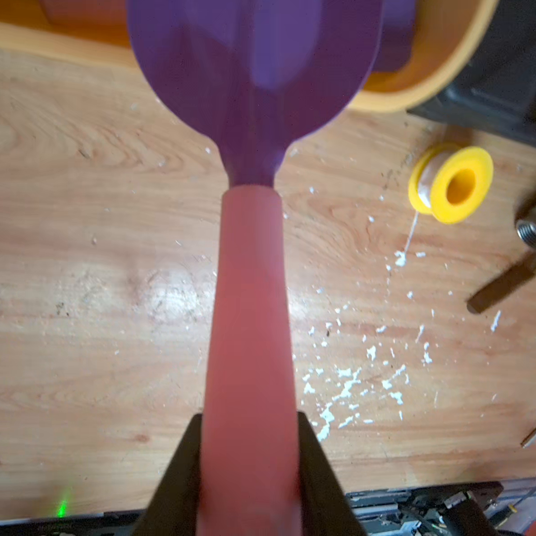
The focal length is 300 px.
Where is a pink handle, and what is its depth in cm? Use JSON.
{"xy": [248, 458], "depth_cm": 6.8}
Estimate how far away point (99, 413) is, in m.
0.291
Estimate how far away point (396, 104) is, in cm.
15.6
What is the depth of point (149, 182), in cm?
21.6
